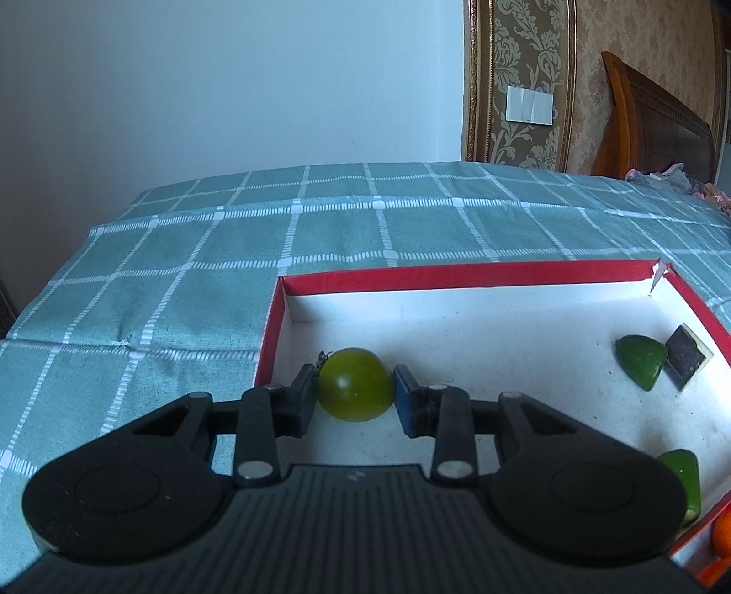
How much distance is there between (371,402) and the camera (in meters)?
0.133

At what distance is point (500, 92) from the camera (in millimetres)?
642

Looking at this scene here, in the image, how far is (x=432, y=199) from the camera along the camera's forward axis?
14.80 inches

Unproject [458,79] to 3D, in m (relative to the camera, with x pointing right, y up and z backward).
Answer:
(0.225, 0.457, -0.620)

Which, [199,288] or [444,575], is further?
[199,288]

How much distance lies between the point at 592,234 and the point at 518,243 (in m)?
0.120

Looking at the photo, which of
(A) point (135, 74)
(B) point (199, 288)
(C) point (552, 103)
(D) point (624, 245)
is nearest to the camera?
(B) point (199, 288)

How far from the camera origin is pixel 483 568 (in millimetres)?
35

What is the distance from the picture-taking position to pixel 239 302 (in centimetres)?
23.7

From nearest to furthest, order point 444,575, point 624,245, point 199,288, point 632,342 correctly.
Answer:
1. point 444,575
2. point 632,342
3. point 199,288
4. point 624,245

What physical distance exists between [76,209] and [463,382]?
815 millimetres

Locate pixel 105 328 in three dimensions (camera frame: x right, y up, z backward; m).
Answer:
(-0.193, -0.031, -0.210)

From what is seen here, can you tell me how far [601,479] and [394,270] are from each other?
0.165m

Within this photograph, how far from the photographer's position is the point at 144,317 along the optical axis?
0.725ft

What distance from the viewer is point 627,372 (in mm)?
159

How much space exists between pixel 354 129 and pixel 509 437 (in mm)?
721

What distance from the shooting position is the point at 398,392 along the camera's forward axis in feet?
0.430

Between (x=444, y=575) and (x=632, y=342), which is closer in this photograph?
(x=444, y=575)

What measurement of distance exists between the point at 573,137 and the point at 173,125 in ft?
3.615

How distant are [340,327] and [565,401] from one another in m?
0.140

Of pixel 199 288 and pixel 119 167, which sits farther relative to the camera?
pixel 119 167

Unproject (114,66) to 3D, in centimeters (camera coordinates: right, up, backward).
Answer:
(-47.5, 44.0, -43.5)

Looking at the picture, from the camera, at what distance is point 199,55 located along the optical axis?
0.495m
